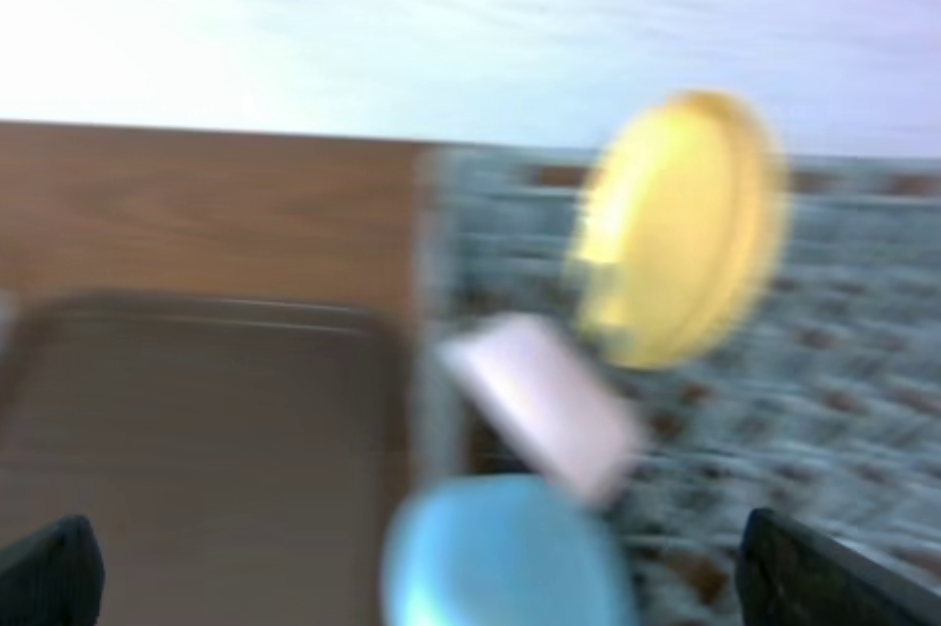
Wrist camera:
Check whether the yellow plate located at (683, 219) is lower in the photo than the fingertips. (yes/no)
No.
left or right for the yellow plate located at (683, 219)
Right.
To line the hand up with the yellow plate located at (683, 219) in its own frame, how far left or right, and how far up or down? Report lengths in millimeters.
Right: 175mm, down: 33mm.
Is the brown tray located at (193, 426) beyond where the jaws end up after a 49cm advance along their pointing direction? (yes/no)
No.
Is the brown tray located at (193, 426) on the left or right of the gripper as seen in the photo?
Left.
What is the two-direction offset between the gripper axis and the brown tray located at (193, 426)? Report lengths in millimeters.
Left: 150mm, down: 176mm.
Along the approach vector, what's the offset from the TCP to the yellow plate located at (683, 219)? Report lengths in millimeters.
334mm.
